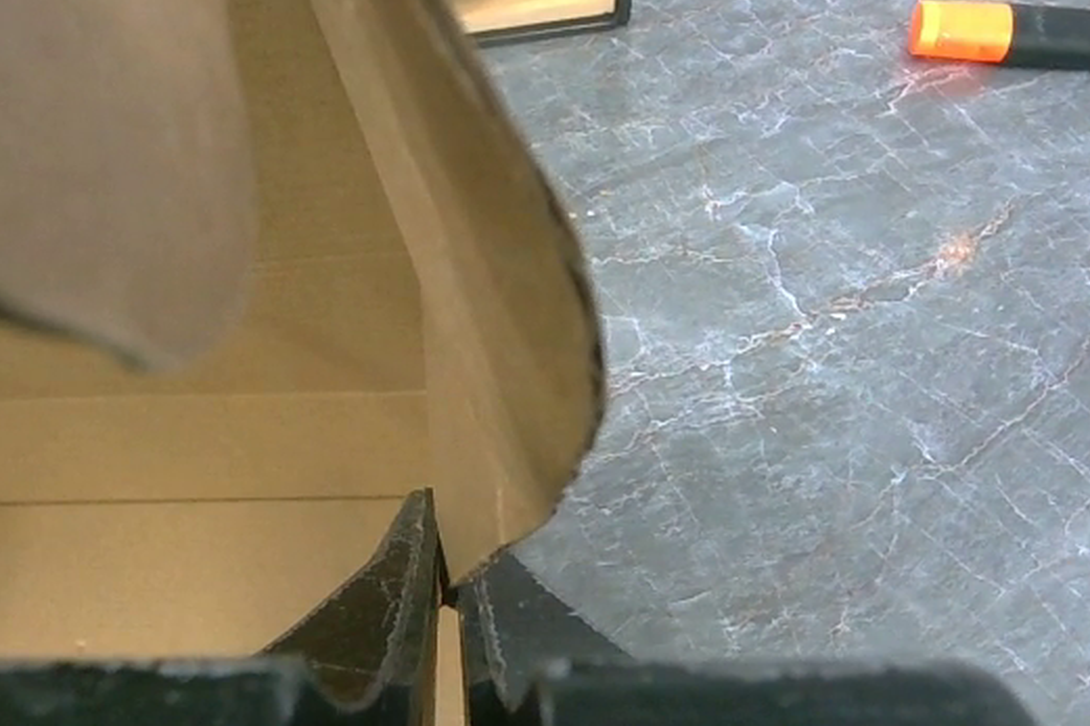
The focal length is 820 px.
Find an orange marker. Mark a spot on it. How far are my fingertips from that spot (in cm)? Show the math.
Where the fingertips would meet: at (450, 513), depth ≈ 14.9 cm
Orange marker: at (950, 30), depth ≈ 31.9 cm
Ahead = object depth - fingertip depth = 31.9 - 14.9 = 17.0 cm
Right of the fingertips ≈ 19.5 cm
Down from the fingertips ≈ -16.6 cm
Distance = √(ahead² + right² + down²) = √(17.0² + 19.5² + (-16.6)²) = 30.7 cm
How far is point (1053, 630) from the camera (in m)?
0.217
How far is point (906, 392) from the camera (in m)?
0.258
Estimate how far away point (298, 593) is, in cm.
24.9
